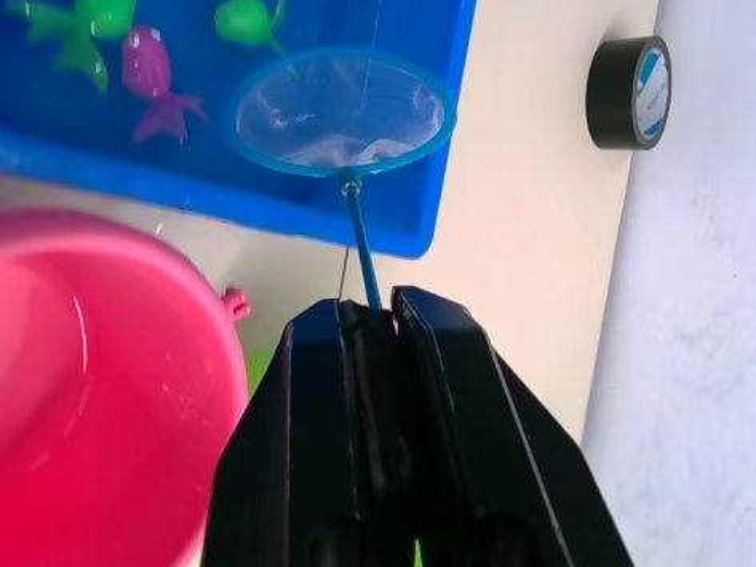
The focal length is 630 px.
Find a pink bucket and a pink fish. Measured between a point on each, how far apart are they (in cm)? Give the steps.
Pink bucket: at (35, 379), depth ≈ 20.3 cm
Pink fish: at (146, 58), depth ≈ 20.7 cm
Difference in the image plane ≈ 11.1 cm
Depth difference = 20.7 − 20.3 = 0.4 cm
Total distance = √(difference in the image plane² + depth difference²) = √(11.1² + 0.4²) = 11.1 cm
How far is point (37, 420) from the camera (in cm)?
20.3
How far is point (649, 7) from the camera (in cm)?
56.8
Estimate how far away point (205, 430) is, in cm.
17.8
